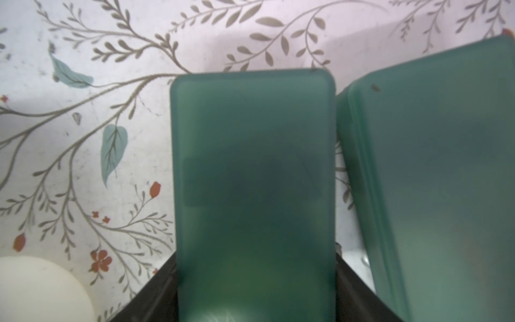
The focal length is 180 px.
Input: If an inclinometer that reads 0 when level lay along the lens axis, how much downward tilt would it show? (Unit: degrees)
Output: 87
